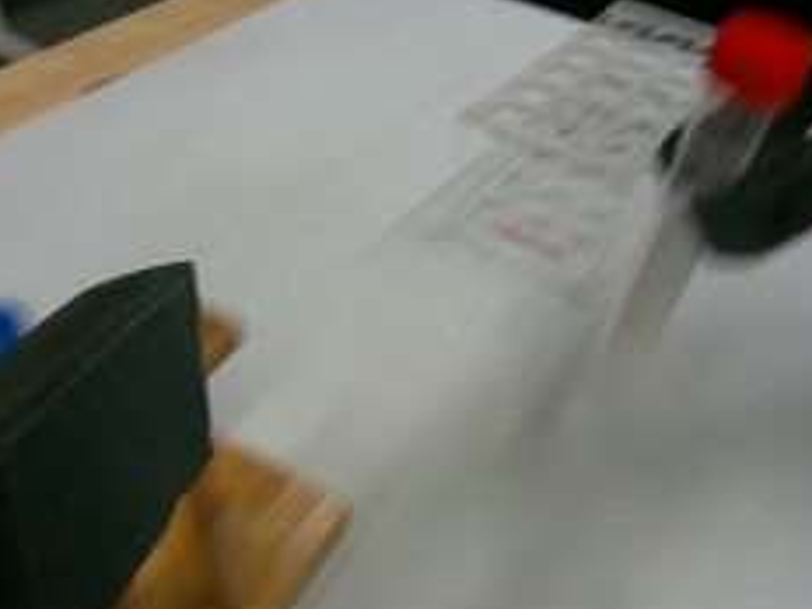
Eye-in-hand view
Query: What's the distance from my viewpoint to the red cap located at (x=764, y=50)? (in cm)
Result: 15.8 cm
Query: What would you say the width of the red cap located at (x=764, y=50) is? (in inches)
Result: 0.8 in
